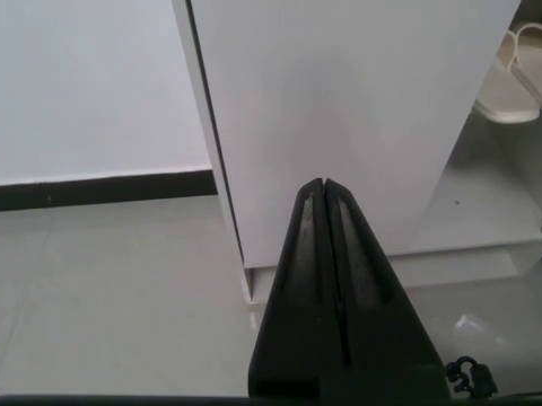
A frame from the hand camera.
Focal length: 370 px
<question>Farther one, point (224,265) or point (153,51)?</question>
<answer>Point (224,265)</answer>
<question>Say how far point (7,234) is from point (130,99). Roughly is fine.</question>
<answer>Roughly 356 millimetres</answer>
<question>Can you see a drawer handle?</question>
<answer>No</answer>
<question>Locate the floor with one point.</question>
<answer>(80,294)</answer>
